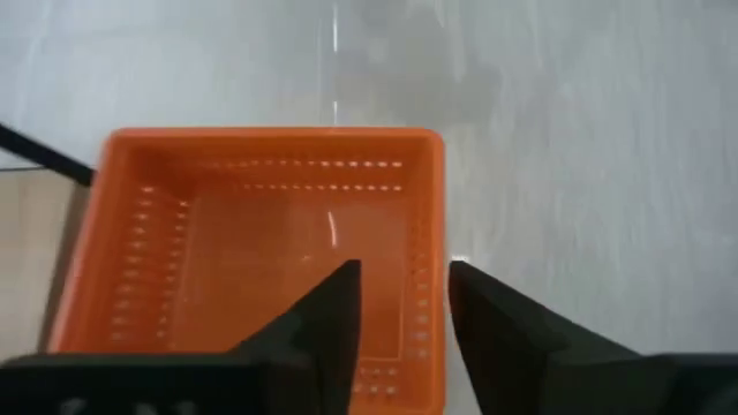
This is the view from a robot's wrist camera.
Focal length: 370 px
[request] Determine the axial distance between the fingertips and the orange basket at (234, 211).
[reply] 0.094 m
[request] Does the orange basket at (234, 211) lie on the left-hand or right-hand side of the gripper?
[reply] left
